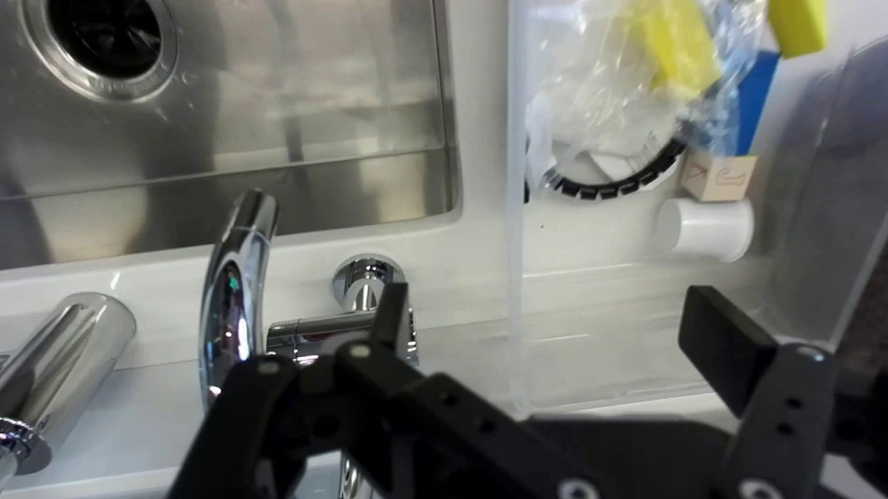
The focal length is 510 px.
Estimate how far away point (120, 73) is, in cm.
46.2
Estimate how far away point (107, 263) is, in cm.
36.7
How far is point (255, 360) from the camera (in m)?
0.108
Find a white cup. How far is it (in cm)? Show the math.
Pixel: (707, 229)
Endpoints: (704, 255), (705, 202)
Size in pixels = sqrt((705 - 704)^2 + (255 - 202)^2) = 53 px
Physical size: about 3.7 cm
Distance = focal length * physical size / size in pixels = 510 * 3.7 / 53 = 35.6 cm
